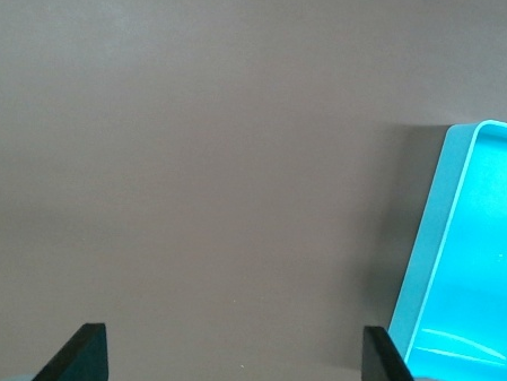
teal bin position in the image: 429,244
